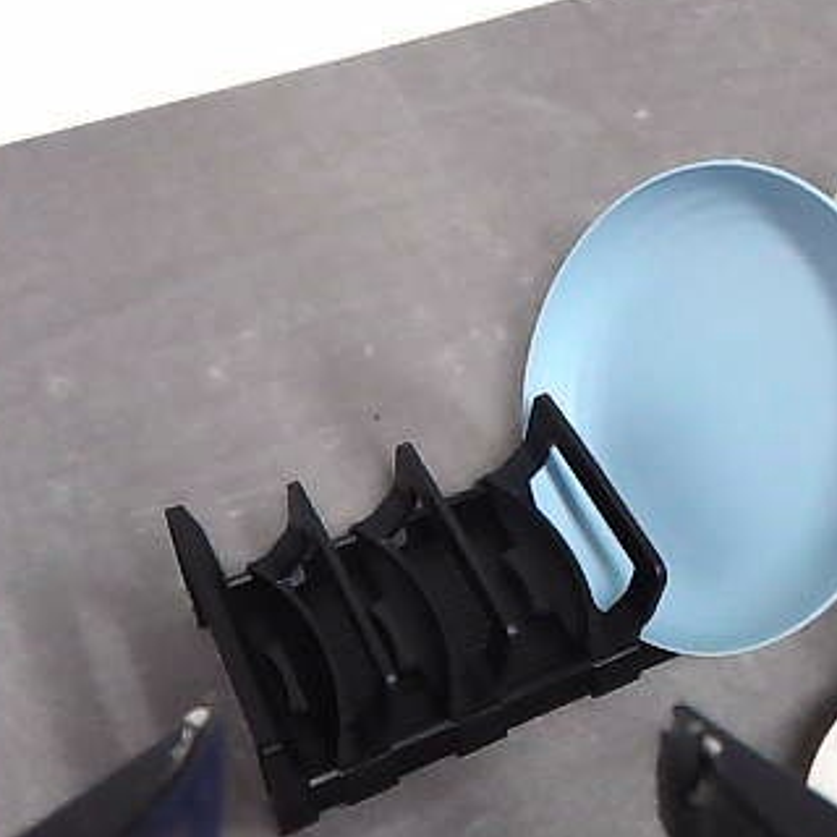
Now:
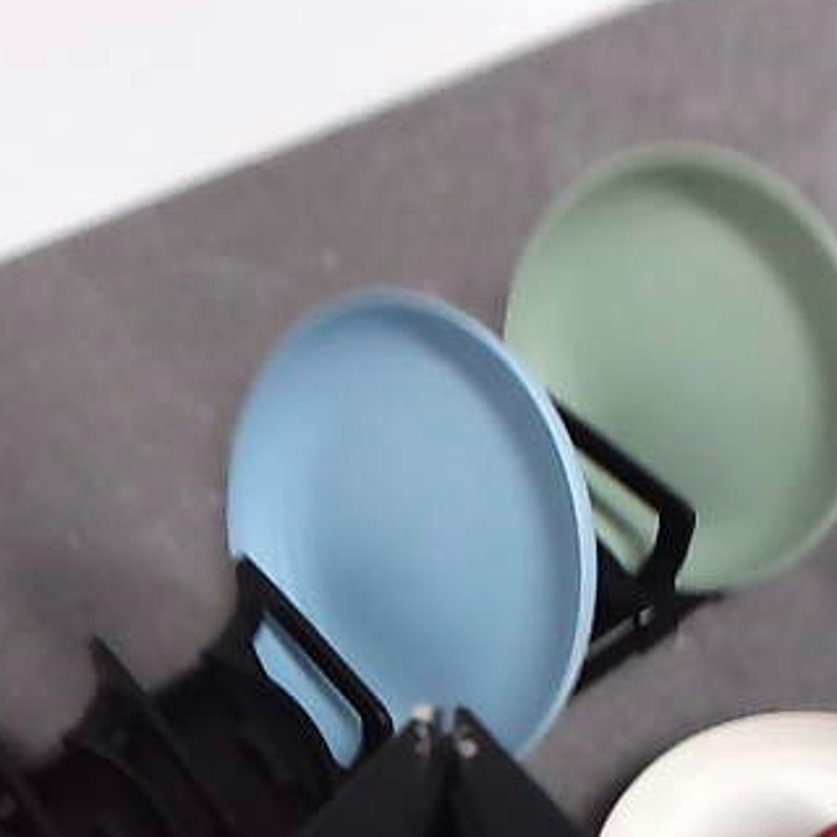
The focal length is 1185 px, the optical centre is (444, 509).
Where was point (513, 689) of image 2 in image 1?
[785, 580]
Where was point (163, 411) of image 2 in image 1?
[464, 241]
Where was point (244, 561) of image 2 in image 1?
[544, 397]
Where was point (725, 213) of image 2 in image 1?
out of view
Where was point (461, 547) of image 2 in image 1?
[762, 428]
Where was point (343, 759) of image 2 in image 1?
[602, 604]
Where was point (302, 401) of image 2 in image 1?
[628, 257]
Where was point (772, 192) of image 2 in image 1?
out of view
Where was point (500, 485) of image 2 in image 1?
[820, 375]
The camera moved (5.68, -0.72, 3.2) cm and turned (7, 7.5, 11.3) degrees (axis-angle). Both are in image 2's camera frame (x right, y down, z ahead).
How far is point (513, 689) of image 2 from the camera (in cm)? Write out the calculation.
Match in image 1: (785, 580)
Lens distortion: small
With the camera's turn undone = (785, 580) rotated by (-7, -7.5, -11.3) degrees = (647, 670)
Shift in x = 647 - 513 = 134 px
Pixels from centre = 647 - 444 = 203 px
Depth = (focal length * move right - pixels from centre * move ahead) / shift = (1185 * 5.68 - 203 * 3.2) / 134 = (6730.8 - 649.6) / 134 = 6081.2 / 134 = 45.4 cm
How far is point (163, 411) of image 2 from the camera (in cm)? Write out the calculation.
Match in image 1: (464, 241)
Lens distortion: small
With the camera's turn undone = (464, 241) rotated by (-7, -7.5, -11.3) degrees = (272, 404)
Shift in x = 272 - 163 = 109 px
Pixels from centre = 272 - 444 = -172 px
Depth = (focal length * move right - pixels from centre * move ahead) / shift = (1185 * 5.68 - (-172) * 3.2) / 109 = (6730.8 - (-550.4)) / 109 = 7281.2 / 109 = 66.8 cm
